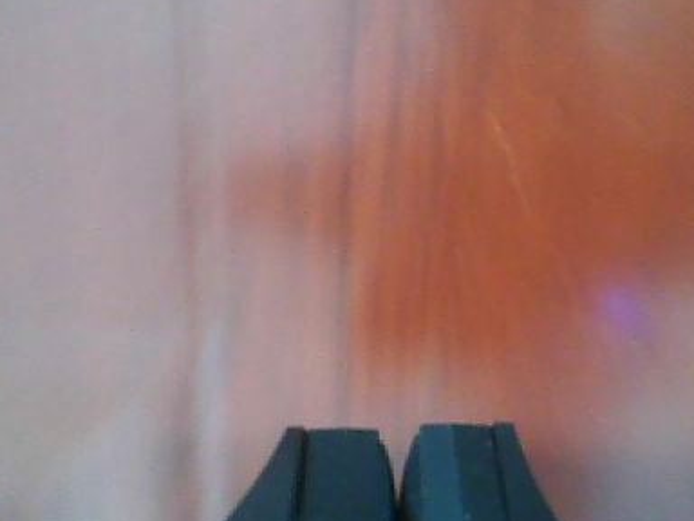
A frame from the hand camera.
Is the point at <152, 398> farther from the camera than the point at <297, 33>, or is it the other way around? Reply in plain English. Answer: The farther one is the point at <152, 398>.
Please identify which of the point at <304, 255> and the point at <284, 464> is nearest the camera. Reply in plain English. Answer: the point at <284, 464>
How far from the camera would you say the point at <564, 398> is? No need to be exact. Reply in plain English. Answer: I'd say 195 mm.
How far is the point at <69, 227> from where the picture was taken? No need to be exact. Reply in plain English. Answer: I'd say 189 mm.
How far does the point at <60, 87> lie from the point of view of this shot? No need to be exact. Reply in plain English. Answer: Estimated at 179 mm.
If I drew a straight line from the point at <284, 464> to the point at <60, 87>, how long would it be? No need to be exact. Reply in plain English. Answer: Approximately 107 mm.
